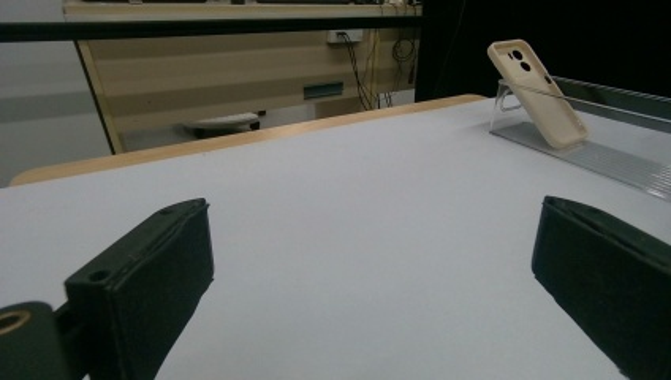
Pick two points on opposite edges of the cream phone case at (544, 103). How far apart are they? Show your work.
True size ≈ 17.2 cm
Edges: (503, 42), (573, 145)
Apparent size = √((573 − 503)² + (145 − 42)²) = 125 px
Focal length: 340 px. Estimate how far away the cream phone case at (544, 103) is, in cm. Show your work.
Depth = focal length × true size ÷ apparent size = 340 × 17.2 ÷ 125 = 46.8 cm
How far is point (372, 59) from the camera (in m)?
1.68
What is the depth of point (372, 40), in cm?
163.4
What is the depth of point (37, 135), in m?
1.13
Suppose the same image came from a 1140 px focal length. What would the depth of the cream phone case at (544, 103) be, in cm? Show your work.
Depth = focal length × true size ÷ apparent size = 1140 × 17.2 ÷ 125 = 156.9 cm
